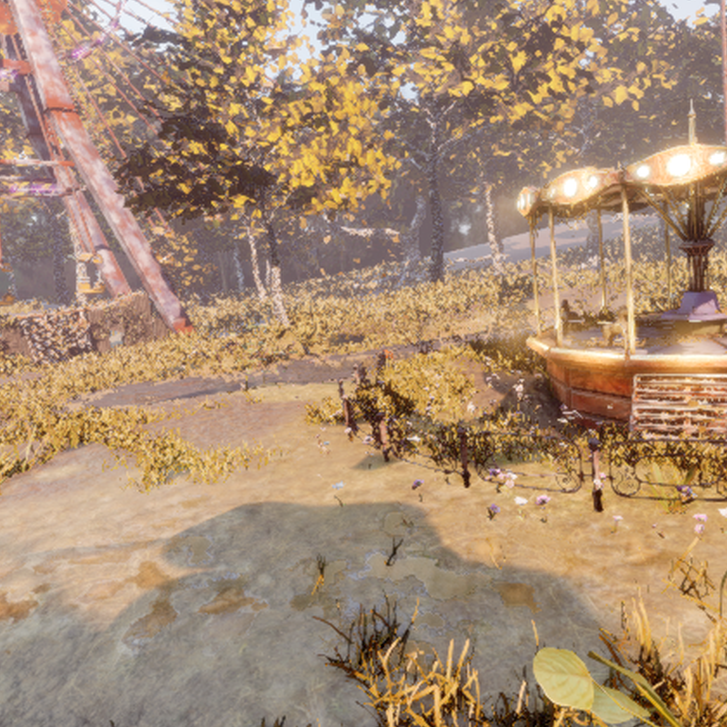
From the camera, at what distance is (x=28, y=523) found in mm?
9618

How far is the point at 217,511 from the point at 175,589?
228cm

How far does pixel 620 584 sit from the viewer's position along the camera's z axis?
6.21 meters

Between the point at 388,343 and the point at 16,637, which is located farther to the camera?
the point at 388,343

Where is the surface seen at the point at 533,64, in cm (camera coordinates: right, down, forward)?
(1122, -1970, 3570)

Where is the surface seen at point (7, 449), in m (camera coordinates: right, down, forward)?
(-9.37, 2.23, 14.59)

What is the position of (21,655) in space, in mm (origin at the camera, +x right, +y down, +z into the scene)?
(-3725, 3163, 6145)

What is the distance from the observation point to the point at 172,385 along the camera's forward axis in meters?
24.9

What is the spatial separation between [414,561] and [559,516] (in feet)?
7.29

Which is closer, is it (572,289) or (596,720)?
(596,720)

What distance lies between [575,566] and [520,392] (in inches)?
330

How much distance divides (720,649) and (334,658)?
3.37m

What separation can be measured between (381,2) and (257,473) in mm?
37863

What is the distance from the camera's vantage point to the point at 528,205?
12877 mm

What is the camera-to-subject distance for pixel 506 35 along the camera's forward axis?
36.3m

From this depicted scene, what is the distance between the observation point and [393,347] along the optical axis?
29.2 m

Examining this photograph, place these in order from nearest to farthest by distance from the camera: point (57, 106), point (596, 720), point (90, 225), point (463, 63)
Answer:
1. point (596, 720)
2. point (57, 106)
3. point (463, 63)
4. point (90, 225)

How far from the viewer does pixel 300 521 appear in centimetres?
860

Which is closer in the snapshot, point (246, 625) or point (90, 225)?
point (246, 625)

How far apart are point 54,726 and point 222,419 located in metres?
10.3

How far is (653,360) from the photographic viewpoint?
10612mm

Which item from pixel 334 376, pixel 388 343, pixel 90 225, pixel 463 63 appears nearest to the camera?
pixel 334 376

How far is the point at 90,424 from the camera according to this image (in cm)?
1532
